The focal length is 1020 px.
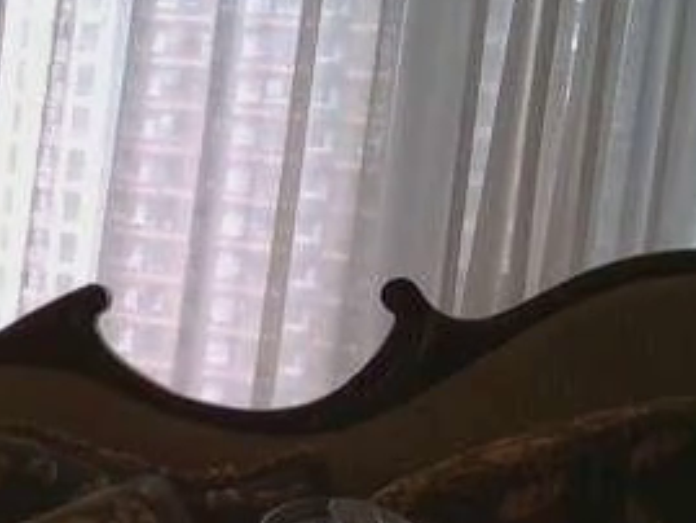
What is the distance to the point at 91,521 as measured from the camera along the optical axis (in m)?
1.390

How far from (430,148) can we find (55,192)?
876mm

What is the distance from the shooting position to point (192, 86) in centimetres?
235.3

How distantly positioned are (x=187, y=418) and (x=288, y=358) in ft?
2.004

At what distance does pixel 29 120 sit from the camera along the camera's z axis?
2.389 m

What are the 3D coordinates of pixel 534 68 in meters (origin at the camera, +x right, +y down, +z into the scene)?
(0.386, -0.405, 2.292)

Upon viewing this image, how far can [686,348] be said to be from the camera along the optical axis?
160.3 cm

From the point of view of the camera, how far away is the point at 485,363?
5.510 ft

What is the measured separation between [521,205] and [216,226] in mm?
672

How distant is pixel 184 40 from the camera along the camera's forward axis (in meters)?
2.357

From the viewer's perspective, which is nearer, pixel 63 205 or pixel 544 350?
pixel 544 350

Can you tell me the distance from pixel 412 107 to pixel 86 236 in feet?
2.634

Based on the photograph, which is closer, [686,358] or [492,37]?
[686,358]

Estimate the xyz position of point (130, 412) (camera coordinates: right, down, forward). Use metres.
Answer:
(-0.377, 0.262, 1.719)

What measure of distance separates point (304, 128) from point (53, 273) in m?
0.683

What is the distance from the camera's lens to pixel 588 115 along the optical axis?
7.446 feet

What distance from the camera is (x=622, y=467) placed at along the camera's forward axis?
4.609 ft

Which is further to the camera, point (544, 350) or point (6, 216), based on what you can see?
point (6, 216)

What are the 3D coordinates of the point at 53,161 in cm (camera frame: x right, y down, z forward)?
(-70.4, -24.0, 237.9)

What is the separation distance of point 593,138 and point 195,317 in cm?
94.4

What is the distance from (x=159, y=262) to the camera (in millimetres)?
2347
